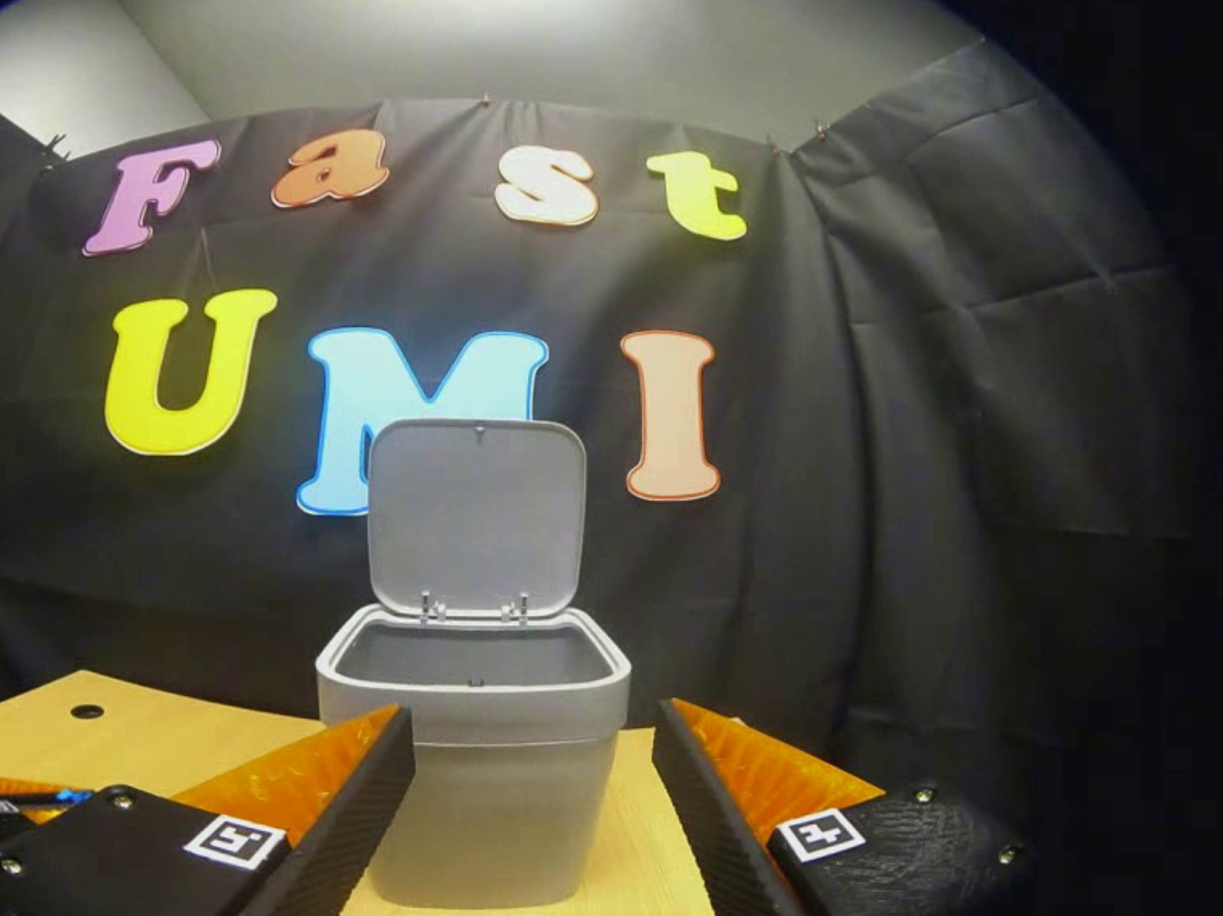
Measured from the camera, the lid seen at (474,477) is 44.0cm away.
